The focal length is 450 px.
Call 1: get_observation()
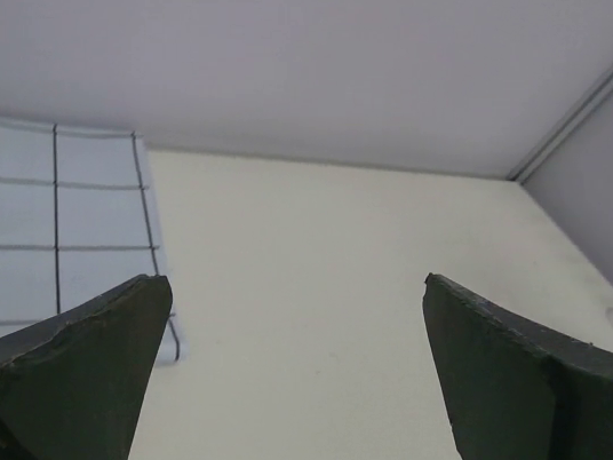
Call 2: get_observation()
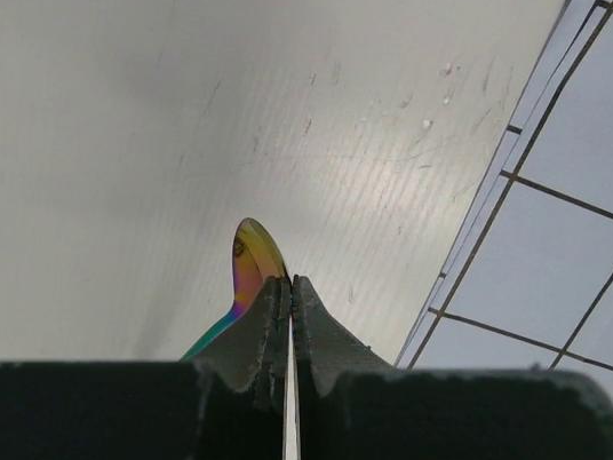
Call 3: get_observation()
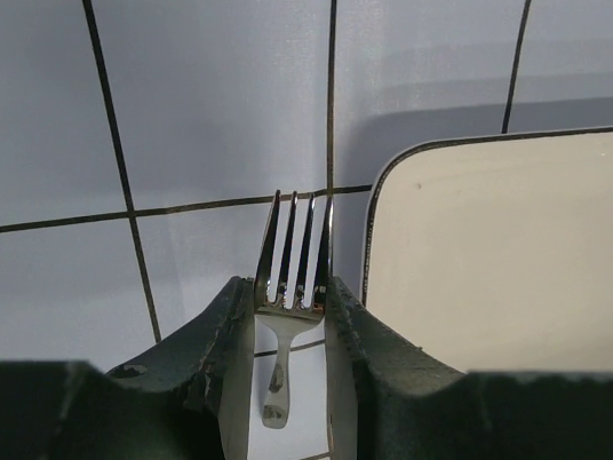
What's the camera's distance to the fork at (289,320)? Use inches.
5.6
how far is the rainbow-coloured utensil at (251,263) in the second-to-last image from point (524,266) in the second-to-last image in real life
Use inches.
6.4
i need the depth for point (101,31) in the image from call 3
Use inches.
5.7
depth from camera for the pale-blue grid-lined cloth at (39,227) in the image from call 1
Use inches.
15.4
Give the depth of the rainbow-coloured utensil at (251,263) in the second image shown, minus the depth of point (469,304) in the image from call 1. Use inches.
1.9
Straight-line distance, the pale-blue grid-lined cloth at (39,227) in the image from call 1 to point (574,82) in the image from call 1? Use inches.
33.6
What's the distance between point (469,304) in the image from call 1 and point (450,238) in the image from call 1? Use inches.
23.0
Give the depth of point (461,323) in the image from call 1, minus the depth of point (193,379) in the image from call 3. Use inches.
2.1
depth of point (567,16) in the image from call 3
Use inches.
7.4
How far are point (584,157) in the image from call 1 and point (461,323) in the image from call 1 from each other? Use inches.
35.6
